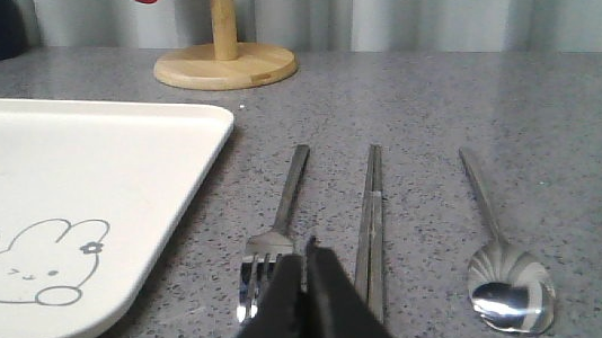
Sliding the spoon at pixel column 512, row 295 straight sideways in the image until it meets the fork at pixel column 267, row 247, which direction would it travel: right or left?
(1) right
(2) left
2
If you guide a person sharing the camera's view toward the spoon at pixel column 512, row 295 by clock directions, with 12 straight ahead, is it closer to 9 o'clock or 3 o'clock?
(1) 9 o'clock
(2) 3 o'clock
2
